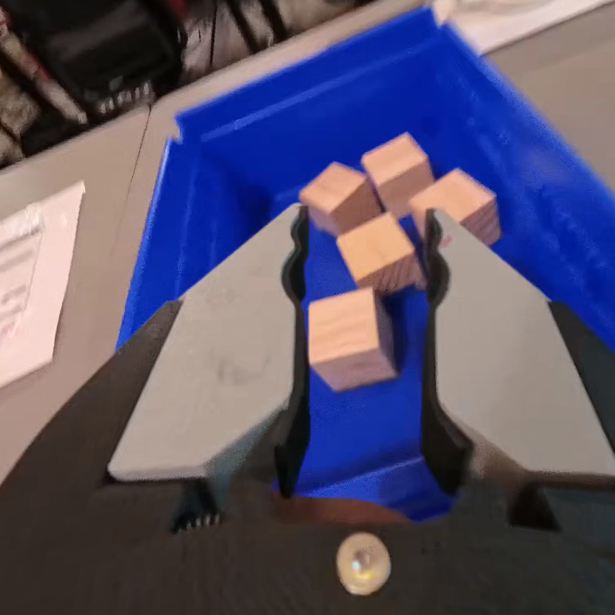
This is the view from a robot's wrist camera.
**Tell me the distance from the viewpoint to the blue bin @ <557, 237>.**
Roughly 20 cm.

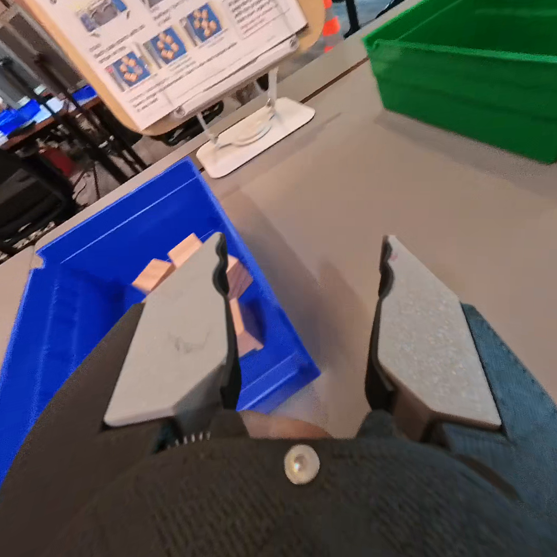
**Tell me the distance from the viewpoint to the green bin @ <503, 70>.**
Roughly 23 cm.

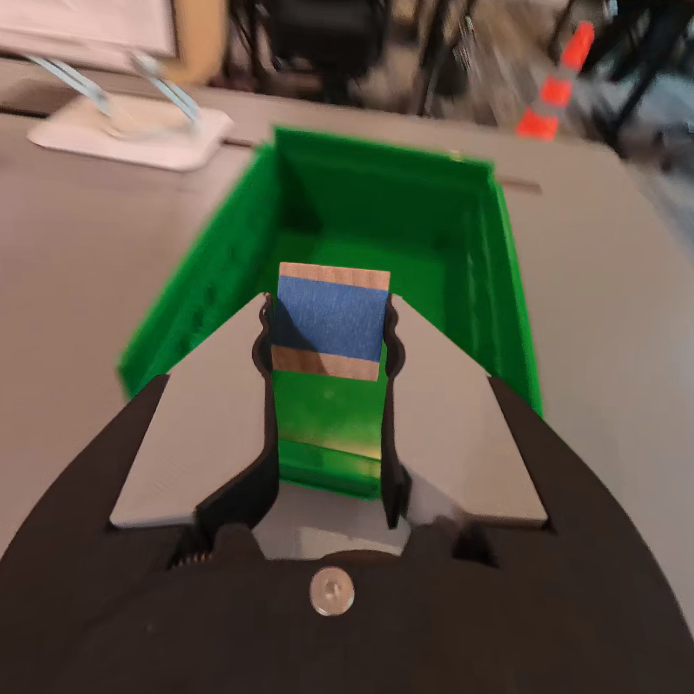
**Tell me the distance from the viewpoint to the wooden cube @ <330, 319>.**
Roughly 13 cm.

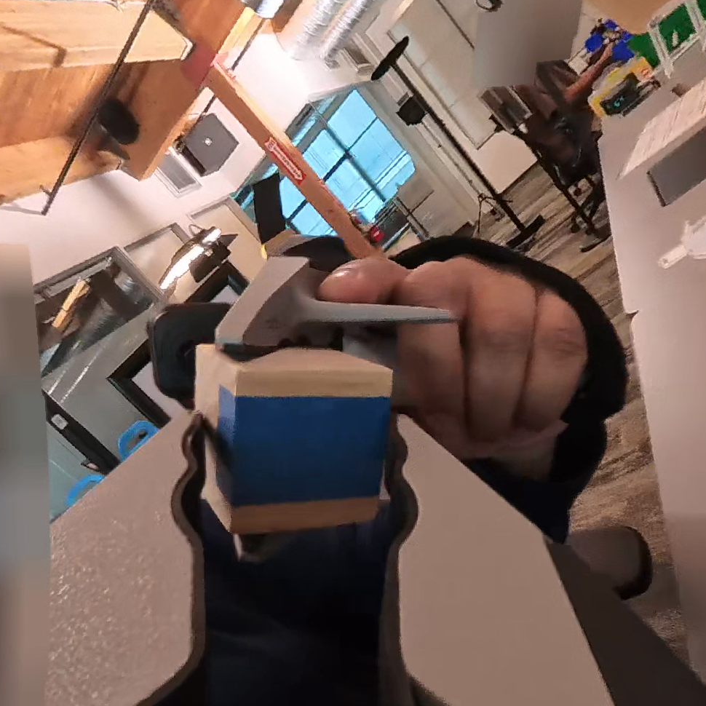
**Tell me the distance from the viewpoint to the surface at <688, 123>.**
Roughly 107 cm.

